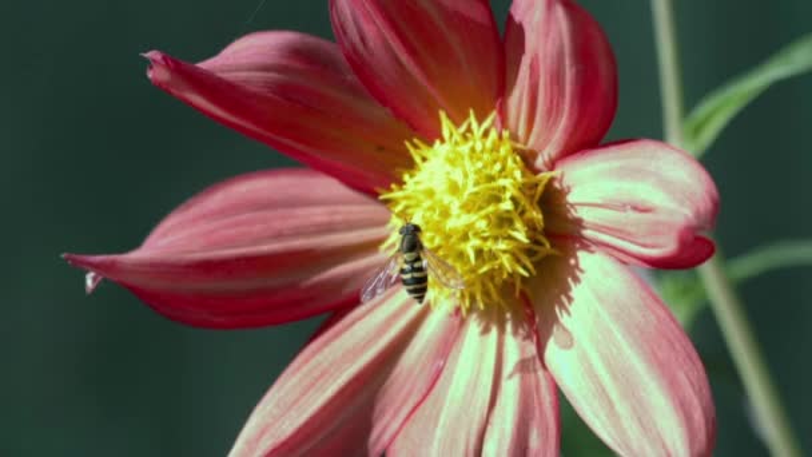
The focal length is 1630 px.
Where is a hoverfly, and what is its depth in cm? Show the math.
Pixel: (412, 269)
Edges: (363, 285), (448, 263)
Size in pixels = √((448 − 363)² + (285 − 263)²) = 88 px
Real size ≈ 1.1 cm
Depth = focal length × real size ÷ size in pixels = 1630 × 1.1 ÷ 88 = 20.4 cm
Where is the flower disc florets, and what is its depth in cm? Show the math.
Pixel: (473, 210)
Edges: (442, 112), (502, 305)
Size in pixels = √((502 − 442)² + (305 − 112)²) = 202 px
Real size ≈ 2.5 cm
Depth = focal length × real size ÷ size in pixels = 1630 × 2.5 ÷ 202 = 20.2 cm
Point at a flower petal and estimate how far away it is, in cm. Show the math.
Pixel: (255, 250)
Edges: (68, 261), (383, 229)
Size in pixels = √((383 − 68)² + (261 − 229)²) = 317 px
Real size ≈ 3.9 cm
Depth = focal length × real size ÷ size in pixels = 1630 × 3.9 ÷ 317 = 20.1 cm
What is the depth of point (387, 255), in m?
0.21
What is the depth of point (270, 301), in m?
0.20
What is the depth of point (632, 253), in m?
0.18
